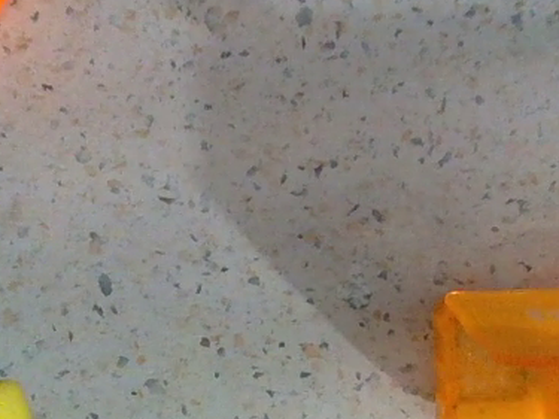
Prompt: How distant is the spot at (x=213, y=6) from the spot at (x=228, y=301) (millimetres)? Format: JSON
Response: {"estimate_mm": 76}

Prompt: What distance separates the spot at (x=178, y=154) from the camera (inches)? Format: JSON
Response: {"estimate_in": 5.9}

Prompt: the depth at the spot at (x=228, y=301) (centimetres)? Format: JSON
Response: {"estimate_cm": 14.8}

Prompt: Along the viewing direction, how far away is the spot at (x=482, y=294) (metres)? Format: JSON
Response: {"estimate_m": 0.128}

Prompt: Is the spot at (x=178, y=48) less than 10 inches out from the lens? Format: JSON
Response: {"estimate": true}

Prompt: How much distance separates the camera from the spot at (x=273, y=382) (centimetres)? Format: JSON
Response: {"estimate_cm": 14.7}

